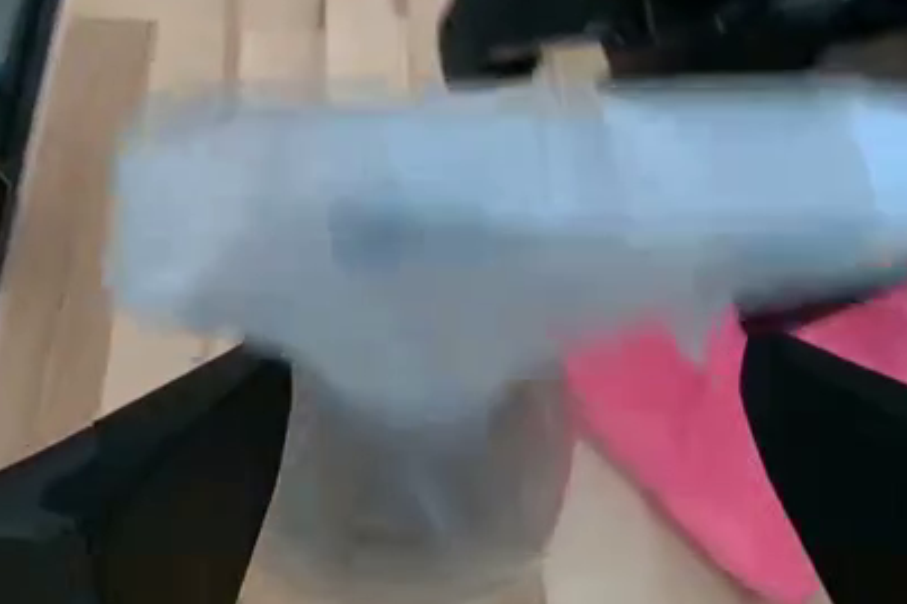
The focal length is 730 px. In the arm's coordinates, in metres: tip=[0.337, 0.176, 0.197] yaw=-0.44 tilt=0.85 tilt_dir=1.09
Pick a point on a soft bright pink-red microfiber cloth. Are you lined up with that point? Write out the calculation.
Soft bright pink-red microfiber cloth: at (656, 405)
Where the gripper would land if lowered straight down: (456, 531)
Gap right in the image ~ 0.086 m
Gap up in the image ~ 0.050 m
Image right, in the arm's axes = (cos(yaw), sin(yaw)) = (cos(-0.44), sin(-0.44)) = (0.905, -0.426)
Image up, in the arm's axes = (-sin(yaw), cos(yaw)) = (0.426, 0.905)
Move = gap right * image right + gap up * image up = 0.086 * (0.905, -0.426) + 0.050 * (0.426, 0.905) = (0.099, 0.009) m
Target = tip + move = (0.337, 0.176) + (0.099, 0.009) = (0.436, 0.185) m
Length of the move = sqrt(0.099**2 + 0.009**2) = 0.099 m
Lined up (within 0.02 m)? 0.099 >= 0.02, so no
